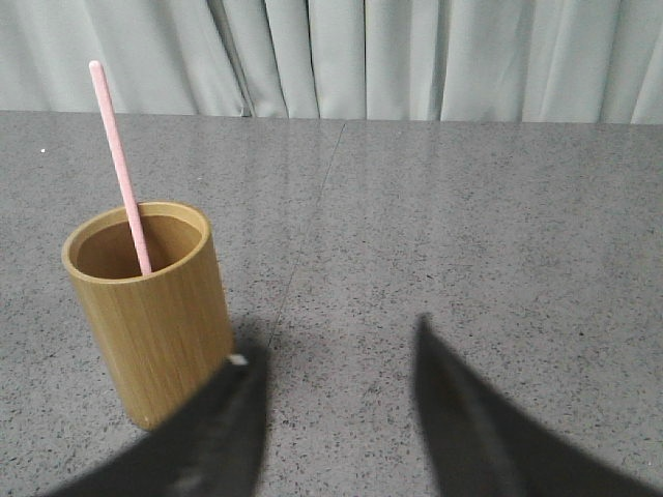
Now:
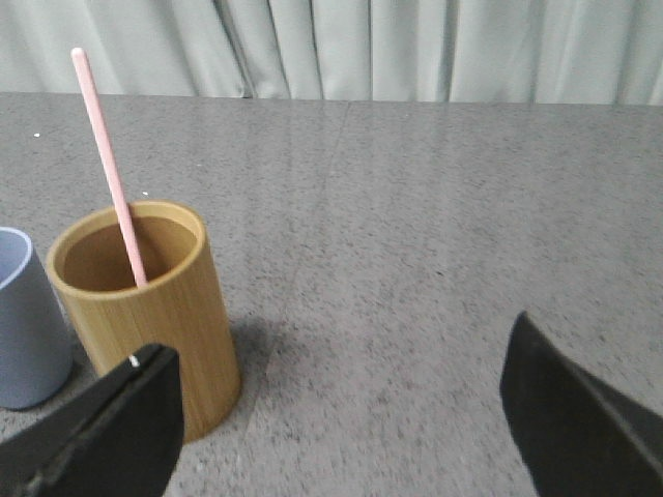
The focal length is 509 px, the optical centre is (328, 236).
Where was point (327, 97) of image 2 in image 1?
[324, 116]
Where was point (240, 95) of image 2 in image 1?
[240, 114]
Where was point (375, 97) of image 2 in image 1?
[369, 116]
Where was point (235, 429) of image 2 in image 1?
hidden
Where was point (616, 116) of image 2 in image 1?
[599, 134]
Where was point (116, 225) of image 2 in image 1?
[125, 222]
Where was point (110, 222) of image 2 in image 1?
[120, 220]
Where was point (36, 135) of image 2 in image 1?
[42, 150]
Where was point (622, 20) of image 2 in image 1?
[601, 43]
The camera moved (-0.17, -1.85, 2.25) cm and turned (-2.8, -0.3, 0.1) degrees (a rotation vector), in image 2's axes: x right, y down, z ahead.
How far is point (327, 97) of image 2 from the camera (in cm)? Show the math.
Match in image 1: (324, 116)
Lens distortion: small
Corrected for the turn = (324, 116) rotated by (2.8, 0.3, -0.1) degrees = (326, 89)
Shift in y = 89 − 97 = -8 px, too small to triangulate
Estimated depth ≈ 74.2 cm
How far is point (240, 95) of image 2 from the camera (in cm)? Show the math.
Match in image 1: (240, 114)
Lens distortion: small
Corrected for the turn = (240, 114) rotated by (2.8, 0.3, -0.1) degrees = (241, 88)
Shift in y = 88 − 95 = -7 px, too small to triangulate
Estimated depth ≈ 75.8 cm
